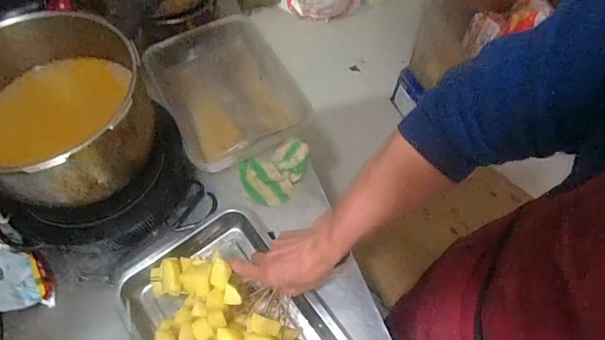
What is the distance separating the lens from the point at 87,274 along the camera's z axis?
2.436ft

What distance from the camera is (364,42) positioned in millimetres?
2352

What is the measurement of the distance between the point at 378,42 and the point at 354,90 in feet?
0.947

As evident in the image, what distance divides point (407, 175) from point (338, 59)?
6.506 feet

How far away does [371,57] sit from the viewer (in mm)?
2324

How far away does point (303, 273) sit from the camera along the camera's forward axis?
1.812ft

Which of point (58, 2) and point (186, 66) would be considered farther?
point (186, 66)

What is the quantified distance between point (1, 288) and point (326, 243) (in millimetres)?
540

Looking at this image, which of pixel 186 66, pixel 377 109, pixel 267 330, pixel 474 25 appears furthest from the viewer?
pixel 377 109

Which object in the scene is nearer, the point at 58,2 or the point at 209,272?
the point at 209,272

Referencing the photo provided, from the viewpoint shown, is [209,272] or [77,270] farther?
[77,270]

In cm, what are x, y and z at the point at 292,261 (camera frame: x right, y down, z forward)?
(-1.3, 12.6, 55.9)

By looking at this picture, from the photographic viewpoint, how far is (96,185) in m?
0.626

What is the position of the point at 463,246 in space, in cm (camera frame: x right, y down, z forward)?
(21.6, 10.3, 54.9)

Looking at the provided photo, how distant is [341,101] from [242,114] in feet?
5.150

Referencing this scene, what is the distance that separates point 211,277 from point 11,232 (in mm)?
375

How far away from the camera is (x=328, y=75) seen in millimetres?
2371

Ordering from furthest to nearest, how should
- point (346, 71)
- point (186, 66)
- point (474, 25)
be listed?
point (346, 71) → point (474, 25) → point (186, 66)

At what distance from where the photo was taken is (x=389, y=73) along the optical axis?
2346 millimetres

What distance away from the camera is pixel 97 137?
1.856 feet

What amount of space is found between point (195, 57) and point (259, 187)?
39.0cm

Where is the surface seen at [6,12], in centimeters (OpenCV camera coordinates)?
(-56.3, -29.8, 78.2)

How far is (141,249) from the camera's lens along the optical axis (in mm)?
761
